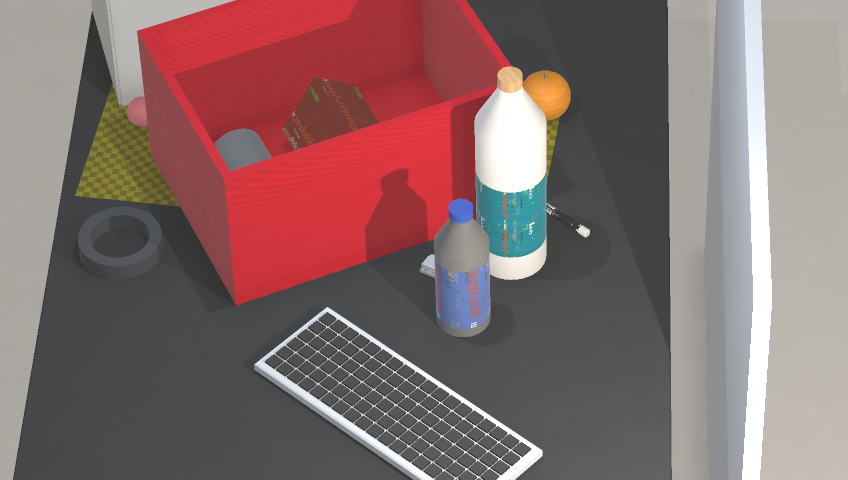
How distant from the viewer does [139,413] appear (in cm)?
415.2

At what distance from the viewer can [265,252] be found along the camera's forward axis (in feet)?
13.883

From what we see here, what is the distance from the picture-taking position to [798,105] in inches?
218.49

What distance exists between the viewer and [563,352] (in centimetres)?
420.5

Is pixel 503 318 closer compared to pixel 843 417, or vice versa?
pixel 503 318

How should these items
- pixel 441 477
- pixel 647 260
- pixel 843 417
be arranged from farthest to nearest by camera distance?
pixel 843 417
pixel 647 260
pixel 441 477

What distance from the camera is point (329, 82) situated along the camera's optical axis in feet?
14.459

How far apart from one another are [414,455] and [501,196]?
0.350 metres

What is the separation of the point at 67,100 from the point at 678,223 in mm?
1036

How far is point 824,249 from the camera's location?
531.9 cm

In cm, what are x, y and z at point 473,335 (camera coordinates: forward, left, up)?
(422.8, -6.2, -11.9)

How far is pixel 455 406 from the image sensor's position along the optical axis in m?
4.126

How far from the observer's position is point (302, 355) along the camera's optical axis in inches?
164.97

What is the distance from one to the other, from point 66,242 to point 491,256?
55.0 centimetres

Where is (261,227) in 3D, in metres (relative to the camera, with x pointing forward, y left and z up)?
(4.199, 0.200, 0.015)

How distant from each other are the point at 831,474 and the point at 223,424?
1210mm

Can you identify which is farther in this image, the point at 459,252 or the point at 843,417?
the point at 843,417
